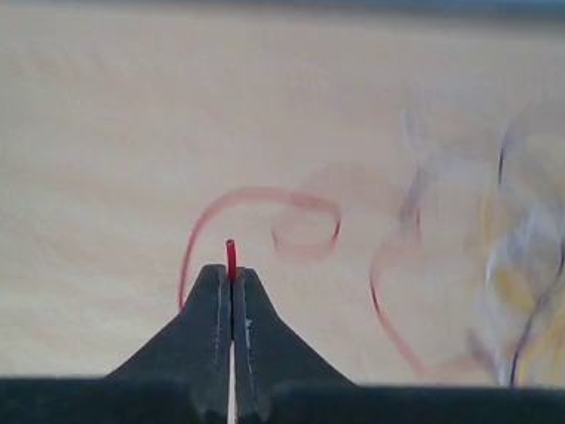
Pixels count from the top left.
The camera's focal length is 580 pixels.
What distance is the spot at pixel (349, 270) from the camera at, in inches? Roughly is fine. 16 in
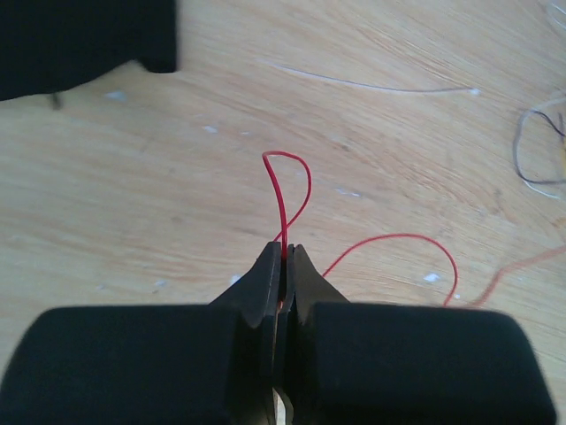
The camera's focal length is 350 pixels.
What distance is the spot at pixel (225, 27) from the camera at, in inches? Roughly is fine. 11 in
